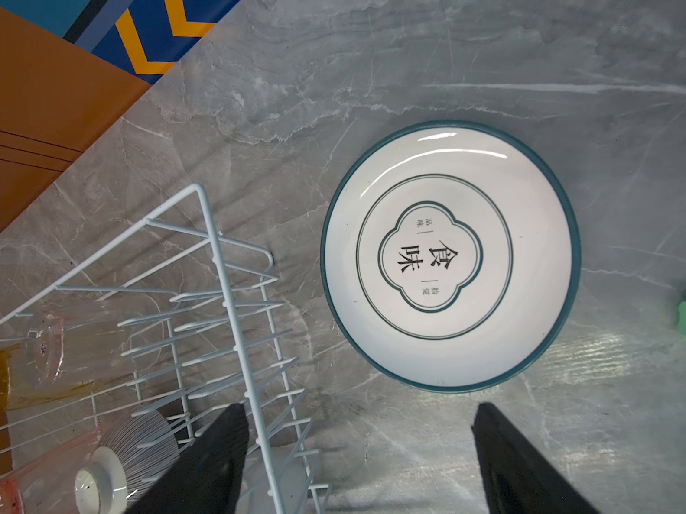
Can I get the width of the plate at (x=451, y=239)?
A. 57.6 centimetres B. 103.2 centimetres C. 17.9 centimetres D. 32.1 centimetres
C. 17.9 centimetres

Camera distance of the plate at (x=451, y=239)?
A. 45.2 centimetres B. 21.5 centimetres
B. 21.5 centimetres

